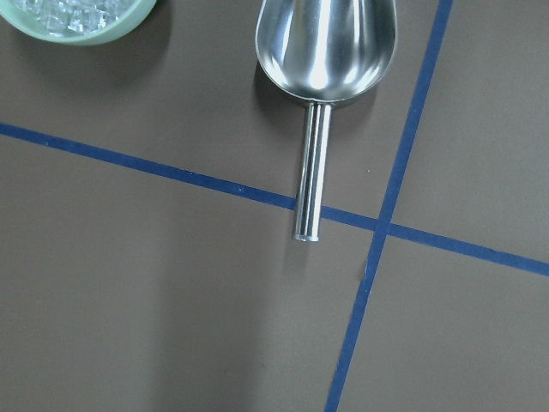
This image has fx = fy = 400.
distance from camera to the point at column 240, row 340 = 13.0 in
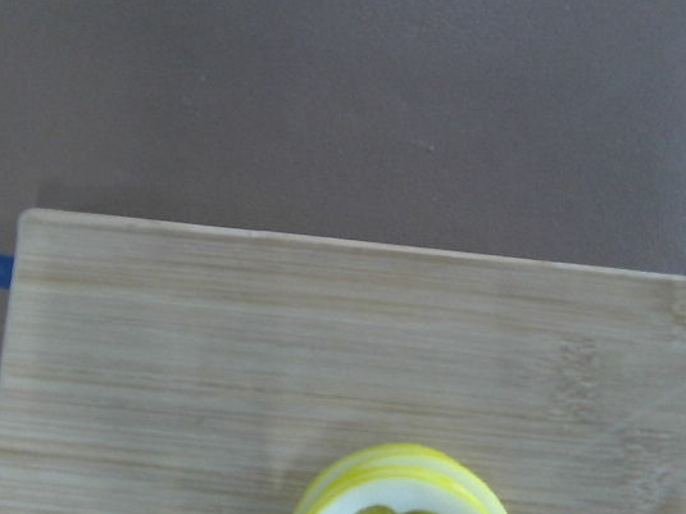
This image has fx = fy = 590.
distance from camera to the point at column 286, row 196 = 7.1 in
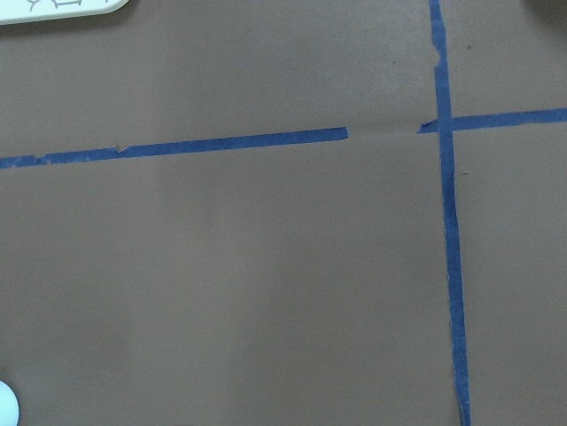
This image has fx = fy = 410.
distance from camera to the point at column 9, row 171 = 14.4 in
